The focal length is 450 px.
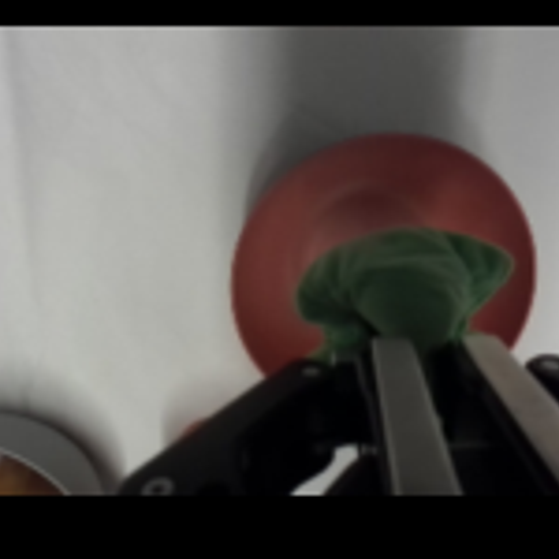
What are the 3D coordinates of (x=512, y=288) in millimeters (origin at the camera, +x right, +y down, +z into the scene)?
(143, 6, 269)

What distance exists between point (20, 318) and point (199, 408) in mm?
140

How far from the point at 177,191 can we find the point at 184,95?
0.199ft

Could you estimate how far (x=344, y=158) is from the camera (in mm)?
250

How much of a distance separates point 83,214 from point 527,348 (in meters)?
0.33

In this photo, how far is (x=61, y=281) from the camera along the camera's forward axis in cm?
32.0

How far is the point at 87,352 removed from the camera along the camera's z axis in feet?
1.10

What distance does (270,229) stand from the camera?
0.885 feet

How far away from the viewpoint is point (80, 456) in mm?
344

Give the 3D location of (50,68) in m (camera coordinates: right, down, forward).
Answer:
(-0.139, -0.128, 0.280)

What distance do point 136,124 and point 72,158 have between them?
4.7 centimetres

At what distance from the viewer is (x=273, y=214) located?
26.4 cm

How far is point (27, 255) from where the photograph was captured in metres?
0.32

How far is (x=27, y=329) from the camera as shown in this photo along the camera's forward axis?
331 mm

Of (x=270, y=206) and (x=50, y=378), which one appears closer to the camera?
(x=270, y=206)

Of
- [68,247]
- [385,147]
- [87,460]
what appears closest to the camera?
[385,147]

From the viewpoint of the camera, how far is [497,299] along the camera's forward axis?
277 millimetres

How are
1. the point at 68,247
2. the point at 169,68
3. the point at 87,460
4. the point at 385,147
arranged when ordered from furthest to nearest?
the point at 87,460 > the point at 68,247 > the point at 169,68 > the point at 385,147

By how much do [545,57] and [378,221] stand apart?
0.14 m

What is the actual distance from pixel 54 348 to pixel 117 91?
0.18 m

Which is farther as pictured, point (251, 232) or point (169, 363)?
point (169, 363)

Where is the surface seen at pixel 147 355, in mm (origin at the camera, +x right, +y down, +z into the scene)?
(-95, 55, 335)

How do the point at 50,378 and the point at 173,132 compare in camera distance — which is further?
the point at 50,378
